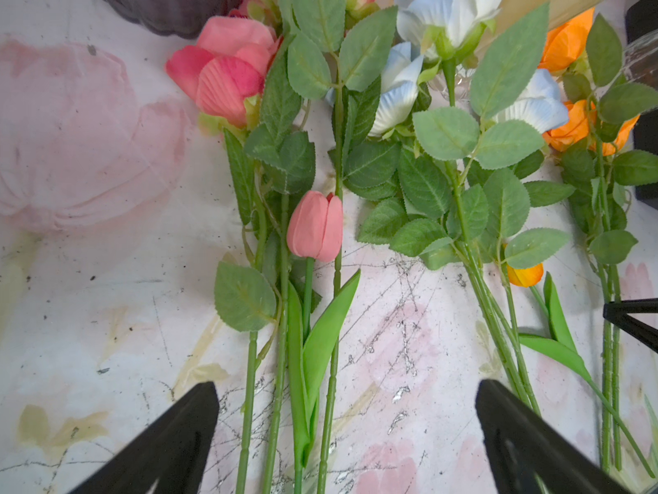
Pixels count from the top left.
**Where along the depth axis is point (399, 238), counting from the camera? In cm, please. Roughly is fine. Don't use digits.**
Twenty-one centimetres

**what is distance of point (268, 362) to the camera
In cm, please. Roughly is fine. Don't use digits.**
Twenty centimetres

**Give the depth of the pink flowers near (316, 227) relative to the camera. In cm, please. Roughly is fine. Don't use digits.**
Eighteen centimetres

